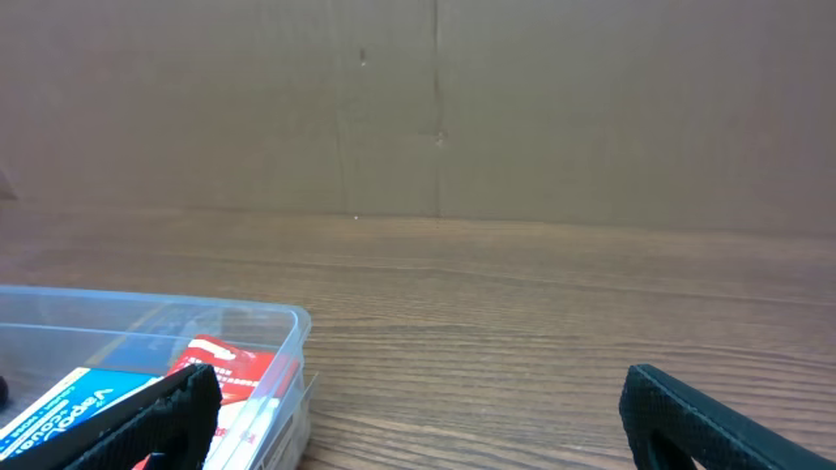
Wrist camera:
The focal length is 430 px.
### How far are you from the container seen at (71, 328)? Measure from the fingertips. (in cm)
35 cm

